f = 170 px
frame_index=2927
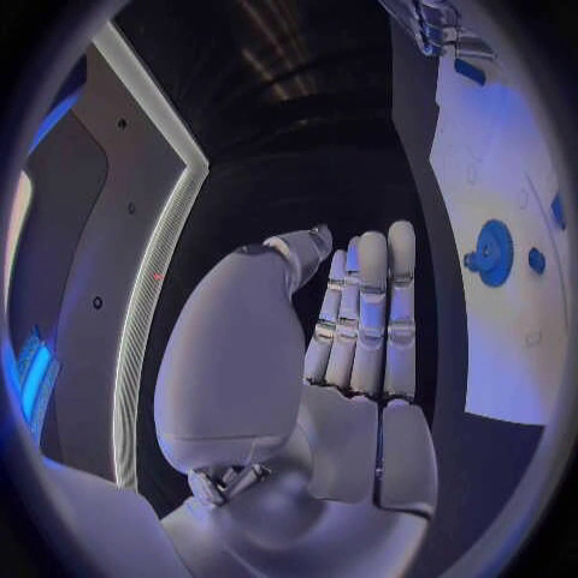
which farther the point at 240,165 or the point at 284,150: the point at 240,165
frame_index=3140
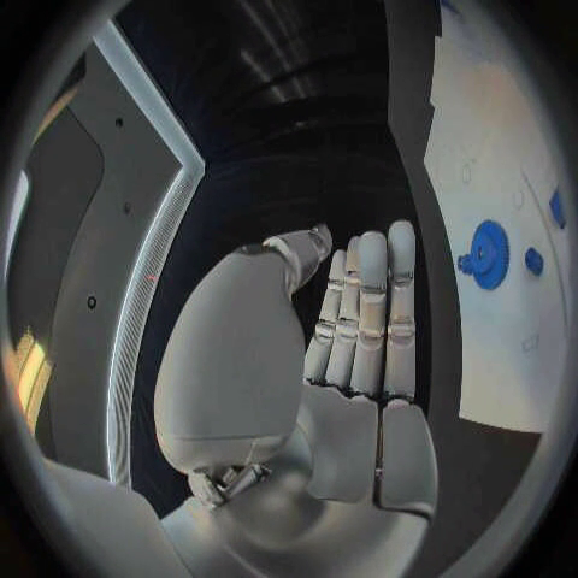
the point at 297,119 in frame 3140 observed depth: 35.7 in
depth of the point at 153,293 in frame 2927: 38.3 in
